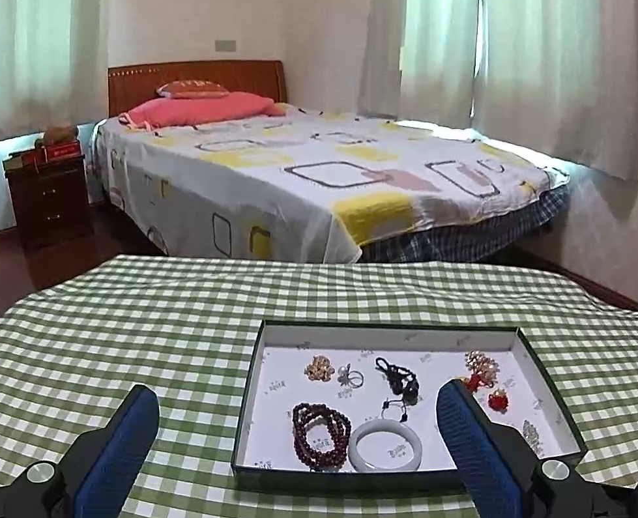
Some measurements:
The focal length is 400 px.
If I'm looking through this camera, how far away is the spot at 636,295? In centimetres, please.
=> I'd say 144.7 cm.
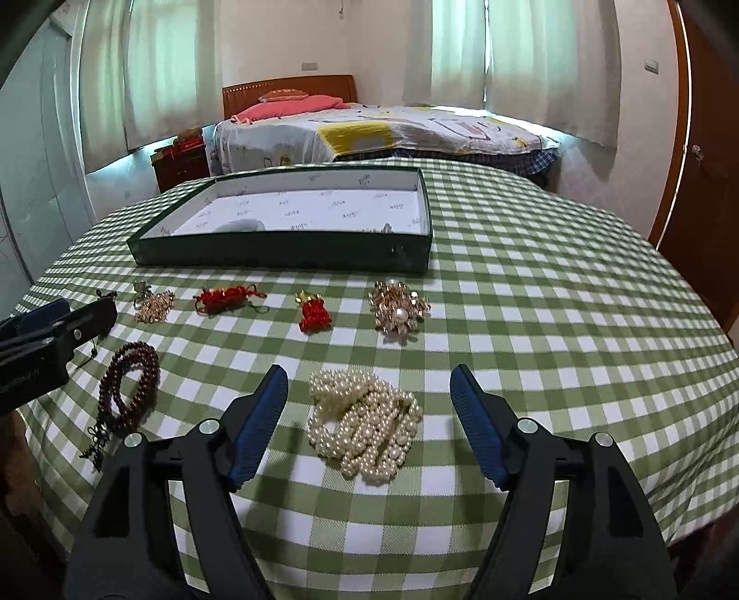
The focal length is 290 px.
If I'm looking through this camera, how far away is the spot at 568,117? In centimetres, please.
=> I'd say 104.1 cm.
